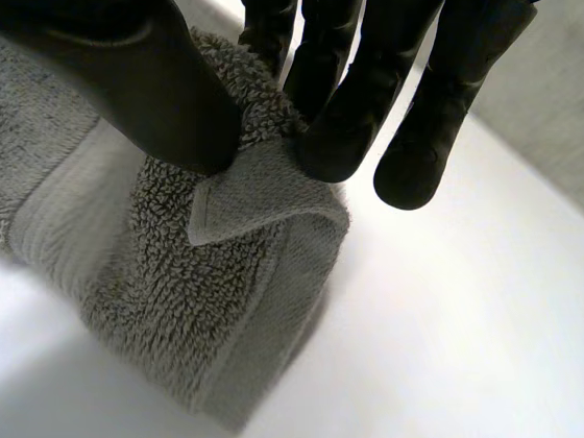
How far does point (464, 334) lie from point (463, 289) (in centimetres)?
3.8

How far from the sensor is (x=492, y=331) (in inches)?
11.11

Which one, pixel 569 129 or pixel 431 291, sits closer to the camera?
pixel 431 291

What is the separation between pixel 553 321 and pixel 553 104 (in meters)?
0.385

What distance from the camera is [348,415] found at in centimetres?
20.0

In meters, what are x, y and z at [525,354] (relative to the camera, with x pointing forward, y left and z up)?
(0.286, -0.158, -0.092)

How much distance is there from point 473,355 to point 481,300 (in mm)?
50

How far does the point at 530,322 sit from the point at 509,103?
0.413 m

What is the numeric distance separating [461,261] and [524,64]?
415 millimetres

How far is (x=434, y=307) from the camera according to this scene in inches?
10.59

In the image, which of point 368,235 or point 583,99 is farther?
point 583,99

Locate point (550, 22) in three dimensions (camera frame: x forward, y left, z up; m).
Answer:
(0.549, -0.343, 0.262)

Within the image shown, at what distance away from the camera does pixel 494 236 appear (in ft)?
1.215

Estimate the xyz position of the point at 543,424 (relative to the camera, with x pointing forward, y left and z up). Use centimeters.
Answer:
(26.0, -15.5, -12.7)

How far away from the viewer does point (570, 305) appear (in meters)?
0.361

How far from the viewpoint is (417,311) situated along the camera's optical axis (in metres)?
0.259

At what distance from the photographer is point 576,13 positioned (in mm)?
533

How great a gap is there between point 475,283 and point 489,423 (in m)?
0.099

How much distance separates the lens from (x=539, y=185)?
57.3 centimetres

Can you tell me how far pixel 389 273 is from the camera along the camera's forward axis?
0.885ft
